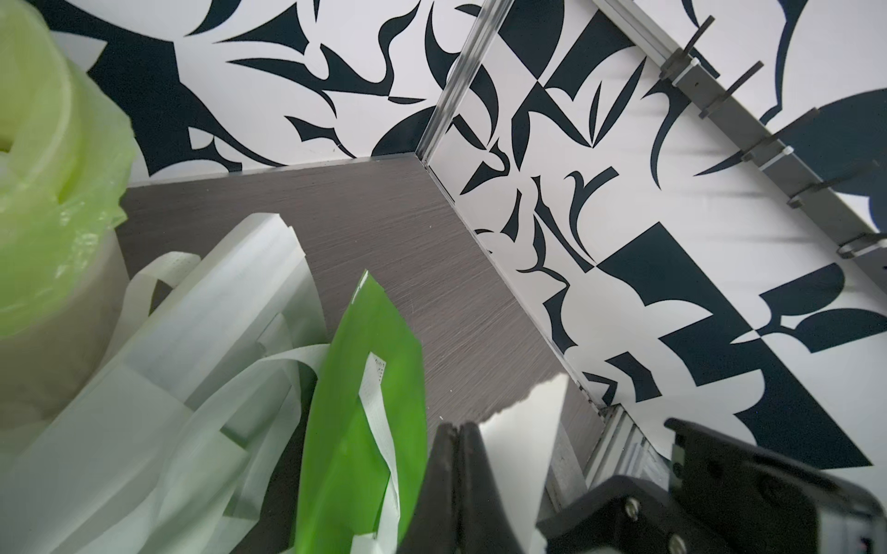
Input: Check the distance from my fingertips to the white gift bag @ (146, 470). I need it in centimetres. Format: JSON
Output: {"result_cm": 15.3}
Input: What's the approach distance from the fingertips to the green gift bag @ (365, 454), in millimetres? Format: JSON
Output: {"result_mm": 79}
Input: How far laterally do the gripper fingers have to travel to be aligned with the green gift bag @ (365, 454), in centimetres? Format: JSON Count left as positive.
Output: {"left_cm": 6.2}
